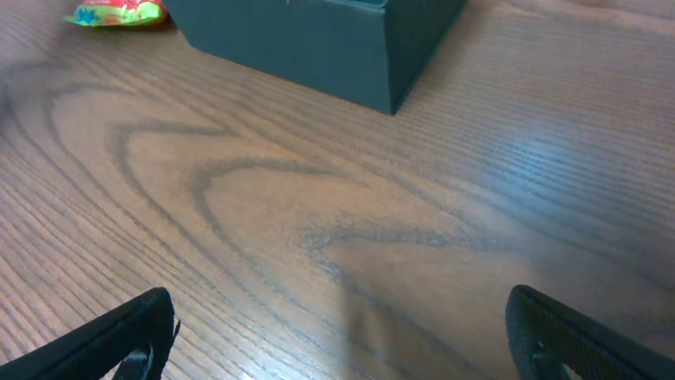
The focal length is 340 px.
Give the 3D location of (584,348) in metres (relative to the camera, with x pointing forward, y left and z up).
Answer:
(0.064, -0.048, -0.031)

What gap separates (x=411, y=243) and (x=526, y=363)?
10.7 centimetres

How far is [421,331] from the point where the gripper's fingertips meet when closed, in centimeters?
9.2

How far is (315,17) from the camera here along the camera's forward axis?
0.631 ft

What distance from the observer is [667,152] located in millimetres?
187

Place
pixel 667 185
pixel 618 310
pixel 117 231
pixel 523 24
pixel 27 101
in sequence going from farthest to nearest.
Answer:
pixel 27 101 > pixel 523 24 > pixel 117 231 > pixel 667 185 > pixel 618 310

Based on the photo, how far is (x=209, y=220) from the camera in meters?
0.220

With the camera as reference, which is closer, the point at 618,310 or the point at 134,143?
the point at 618,310

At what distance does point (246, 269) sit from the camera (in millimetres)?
200

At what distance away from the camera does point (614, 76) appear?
21.6 centimetres

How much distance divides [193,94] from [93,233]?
5.06 inches

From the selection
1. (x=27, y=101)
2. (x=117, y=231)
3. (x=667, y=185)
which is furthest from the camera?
(x=27, y=101)

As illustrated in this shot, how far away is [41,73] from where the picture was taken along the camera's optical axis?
1.113ft

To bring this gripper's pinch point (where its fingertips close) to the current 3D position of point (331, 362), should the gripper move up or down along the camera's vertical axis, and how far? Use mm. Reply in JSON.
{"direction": "down", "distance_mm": 51}

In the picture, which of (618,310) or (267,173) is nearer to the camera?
(618,310)

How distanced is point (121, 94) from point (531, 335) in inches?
13.46

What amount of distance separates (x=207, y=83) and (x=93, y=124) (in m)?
0.104

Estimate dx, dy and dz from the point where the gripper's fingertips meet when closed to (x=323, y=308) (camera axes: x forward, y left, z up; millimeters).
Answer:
(86, 6, -29)

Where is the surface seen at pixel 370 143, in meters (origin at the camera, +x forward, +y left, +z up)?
(0.226, -0.024, 0.030)

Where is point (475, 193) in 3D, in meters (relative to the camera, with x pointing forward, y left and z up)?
(0.196, -0.081, -0.003)

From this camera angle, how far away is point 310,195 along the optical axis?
0.706 feet

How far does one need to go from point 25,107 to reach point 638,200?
0.476 metres

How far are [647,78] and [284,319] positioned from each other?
0.859ft

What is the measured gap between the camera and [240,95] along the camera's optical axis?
0.270 m

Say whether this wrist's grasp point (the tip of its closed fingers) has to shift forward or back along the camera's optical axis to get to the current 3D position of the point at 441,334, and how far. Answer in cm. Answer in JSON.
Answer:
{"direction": "forward", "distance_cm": 7.1}

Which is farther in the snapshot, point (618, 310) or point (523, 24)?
point (523, 24)

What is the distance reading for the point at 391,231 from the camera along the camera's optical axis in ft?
0.638
